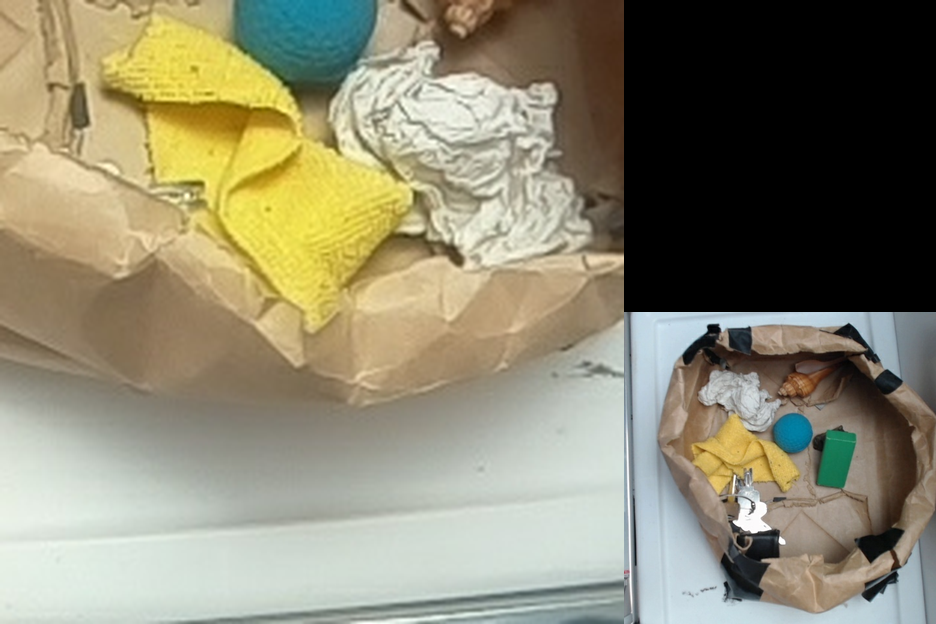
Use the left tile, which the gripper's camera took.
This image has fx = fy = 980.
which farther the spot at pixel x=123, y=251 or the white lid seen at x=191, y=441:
white lid seen at x=191, y=441
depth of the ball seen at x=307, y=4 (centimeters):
28
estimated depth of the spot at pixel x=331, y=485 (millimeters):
289
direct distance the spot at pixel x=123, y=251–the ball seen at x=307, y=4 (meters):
0.13
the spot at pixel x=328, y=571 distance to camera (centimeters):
28
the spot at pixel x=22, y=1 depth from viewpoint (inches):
12
